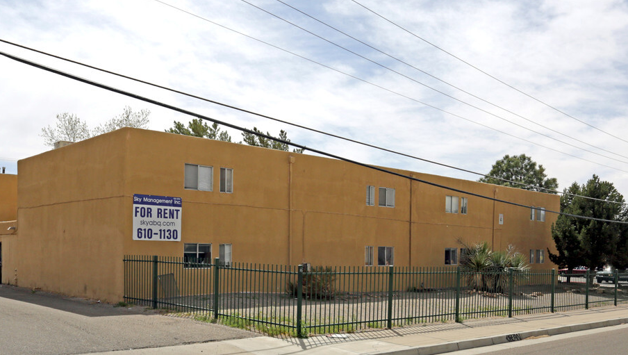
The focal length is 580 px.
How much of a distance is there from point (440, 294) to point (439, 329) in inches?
376

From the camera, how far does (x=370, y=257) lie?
89.6ft

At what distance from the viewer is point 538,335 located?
15.6 metres

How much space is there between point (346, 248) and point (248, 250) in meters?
5.67

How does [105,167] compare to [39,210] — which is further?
[39,210]

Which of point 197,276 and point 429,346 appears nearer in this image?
point 429,346

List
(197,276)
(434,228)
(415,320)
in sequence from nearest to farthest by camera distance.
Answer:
(415,320) < (197,276) < (434,228)

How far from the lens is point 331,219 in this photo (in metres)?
25.3

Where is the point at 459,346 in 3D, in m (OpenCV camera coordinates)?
(3.20, 3.72, 12.93)

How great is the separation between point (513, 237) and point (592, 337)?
21.8m

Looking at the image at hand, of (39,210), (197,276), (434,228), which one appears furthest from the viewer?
(434,228)

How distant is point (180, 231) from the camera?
1977 cm

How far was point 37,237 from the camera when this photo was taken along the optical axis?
78.1 ft

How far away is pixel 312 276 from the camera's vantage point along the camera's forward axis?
21.4 meters

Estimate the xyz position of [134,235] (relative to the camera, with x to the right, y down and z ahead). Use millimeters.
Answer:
(-5760, 1852, 18524)

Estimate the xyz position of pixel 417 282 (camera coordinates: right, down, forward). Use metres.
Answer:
(5.08, 5.15, 28.79)

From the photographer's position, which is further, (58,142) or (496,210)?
(496,210)

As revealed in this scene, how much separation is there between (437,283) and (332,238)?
7907 mm

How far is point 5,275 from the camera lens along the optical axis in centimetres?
2650

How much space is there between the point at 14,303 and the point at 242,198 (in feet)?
27.5

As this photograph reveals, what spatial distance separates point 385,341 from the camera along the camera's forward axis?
12.6 meters

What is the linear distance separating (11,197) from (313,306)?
20499 millimetres

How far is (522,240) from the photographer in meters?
37.5
